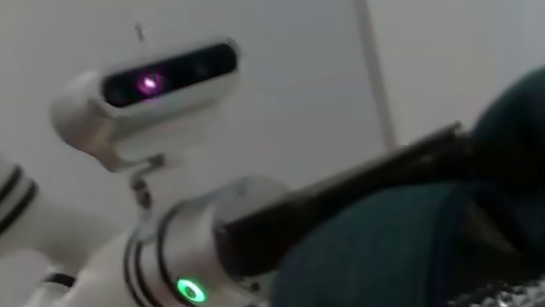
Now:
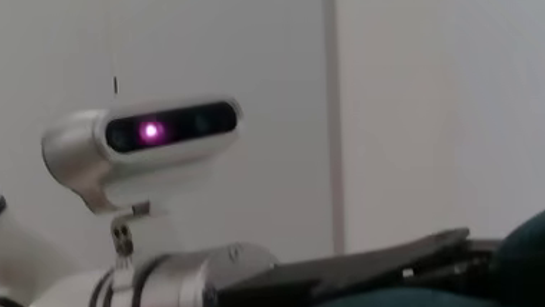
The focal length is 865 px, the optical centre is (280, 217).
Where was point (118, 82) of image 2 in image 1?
[140, 36]
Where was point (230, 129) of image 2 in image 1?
[231, 70]
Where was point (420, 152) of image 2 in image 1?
[451, 45]
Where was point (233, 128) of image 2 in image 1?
[234, 68]
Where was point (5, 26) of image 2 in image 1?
[19, 4]
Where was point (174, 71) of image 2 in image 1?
[192, 13]
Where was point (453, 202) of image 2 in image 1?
[493, 90]
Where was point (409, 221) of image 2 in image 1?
[453, 117]
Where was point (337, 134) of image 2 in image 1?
[367, 42]
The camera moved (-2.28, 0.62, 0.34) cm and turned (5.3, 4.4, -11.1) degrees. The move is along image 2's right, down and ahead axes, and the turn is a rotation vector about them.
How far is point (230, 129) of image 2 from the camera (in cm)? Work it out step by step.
Same point in image 1: (231, 70)
Lens distortion: small
Without the rotation = (231, 70) rotated by (-5.3, -4.4, 11.1) degrees = (187, 137)
Parallax in x = 187 − 230 = -43 px
Pixels from centre = 187 − 280 = -93 px
Depth = (focal length × move right − pixels from centre × move ahead) / parallax = (865 × (-2.28) − (-93) × 0.34) / (-43) = (-1972.2 − (-31.62)) / (-43) = -1940.58 / (-43) = 45.1 cm
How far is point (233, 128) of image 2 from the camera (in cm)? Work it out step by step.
Same point in image 1: (234, 68)
Lens distortion: small
Without the rotation = (234, 68) rotated by (-5.3, -4.4, 11.1) degrees = (190, 136)
Parallax in x = 190 − 233 = -43 px
Pixels from centre = 190 − 280 = -90 px
Depth = (focal length × move right − pixels from centre × move ahead) / parallax = (865 × (-2.28) − (-90) × 0.34) / (-43) = (-1972.2 − (-30.6)) / (-43) = -1941.6 / (-43) = 45.2 cm
